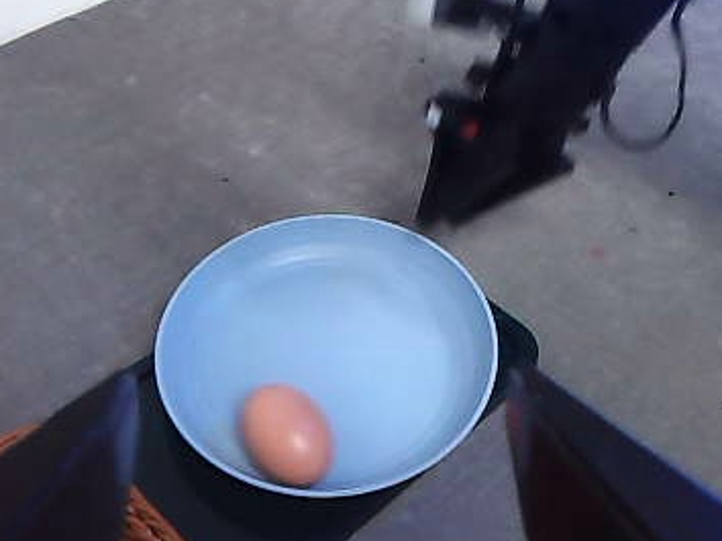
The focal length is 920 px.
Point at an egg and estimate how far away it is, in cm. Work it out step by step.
Location: (284, 425)
Edge pixels: (259, 388), (314, 480)
Span in the image = √((314 − 259)² + (480 − 388)²) = 107 px
Actual span ≈ 5.9 cm
Depth = focal length × actual span ÷ span in the image = 920 × 5.9 ÷ 107 = 50.7 cm
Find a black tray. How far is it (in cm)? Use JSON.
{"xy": [253, 535], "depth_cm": 48.8}
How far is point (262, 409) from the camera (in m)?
0.515
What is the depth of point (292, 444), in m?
0.501
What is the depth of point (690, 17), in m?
0.905
